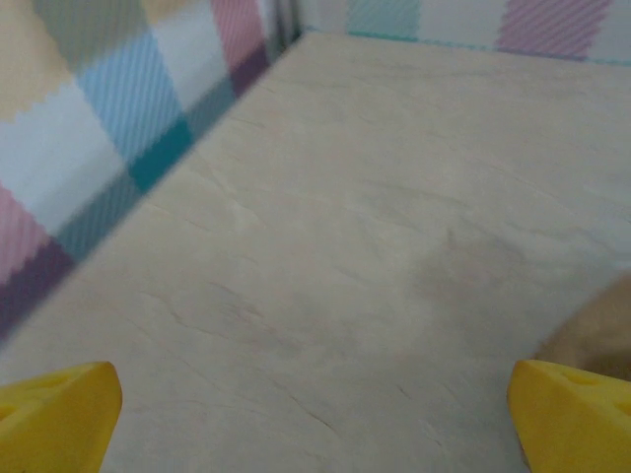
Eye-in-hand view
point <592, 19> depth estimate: 37.3 centimetres
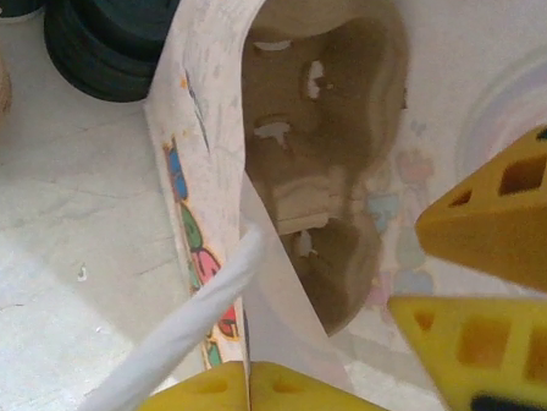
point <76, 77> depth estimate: 28.4 centimetres
